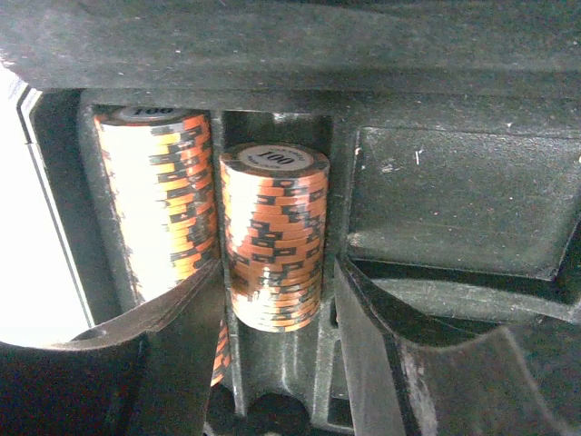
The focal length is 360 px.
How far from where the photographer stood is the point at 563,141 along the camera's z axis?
5.09 inches

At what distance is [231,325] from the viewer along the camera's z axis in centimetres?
17.5

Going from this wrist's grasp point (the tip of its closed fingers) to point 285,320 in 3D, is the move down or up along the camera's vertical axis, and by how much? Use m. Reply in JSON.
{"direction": "down", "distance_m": 0.020}

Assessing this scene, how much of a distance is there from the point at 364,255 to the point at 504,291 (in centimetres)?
6.1

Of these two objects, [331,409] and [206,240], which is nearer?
[206,240]

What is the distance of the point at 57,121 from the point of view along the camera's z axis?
122mm

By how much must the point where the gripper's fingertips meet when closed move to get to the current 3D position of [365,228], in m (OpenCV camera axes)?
(0.038, -0.016, 0.011)

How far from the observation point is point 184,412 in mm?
92

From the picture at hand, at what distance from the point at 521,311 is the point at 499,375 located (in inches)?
6.16

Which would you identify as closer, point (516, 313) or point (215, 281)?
point (215, 281)

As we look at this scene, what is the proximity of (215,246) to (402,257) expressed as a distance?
0.084 meters

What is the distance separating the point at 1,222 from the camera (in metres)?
0.218

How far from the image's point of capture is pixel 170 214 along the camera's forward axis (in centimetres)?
13.0

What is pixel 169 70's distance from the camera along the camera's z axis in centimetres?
9.0

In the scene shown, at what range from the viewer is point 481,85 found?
0.275 ft

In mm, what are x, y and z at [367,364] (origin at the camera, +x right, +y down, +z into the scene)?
(17, 34, 84)

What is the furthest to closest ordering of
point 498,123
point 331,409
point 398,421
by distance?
point 331,409
point 498,123
point 398,421

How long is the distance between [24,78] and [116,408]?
0.097 metres

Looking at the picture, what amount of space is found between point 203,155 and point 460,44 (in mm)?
89

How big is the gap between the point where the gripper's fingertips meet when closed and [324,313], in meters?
0.035

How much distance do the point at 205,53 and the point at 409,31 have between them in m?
0.047

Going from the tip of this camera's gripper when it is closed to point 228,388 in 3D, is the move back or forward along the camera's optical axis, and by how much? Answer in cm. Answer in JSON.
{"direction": "forward", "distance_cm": 6.5}

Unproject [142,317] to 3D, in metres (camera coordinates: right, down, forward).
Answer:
(-0.037, 0.024, 0.087)

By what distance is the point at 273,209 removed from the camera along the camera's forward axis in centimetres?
11.9

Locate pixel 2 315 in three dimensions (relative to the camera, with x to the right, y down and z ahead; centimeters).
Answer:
(-22.8, 7.4, 27.5)

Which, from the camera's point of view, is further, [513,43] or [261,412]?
[261,412]

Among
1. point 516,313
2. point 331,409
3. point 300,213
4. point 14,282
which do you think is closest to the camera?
point 300,213
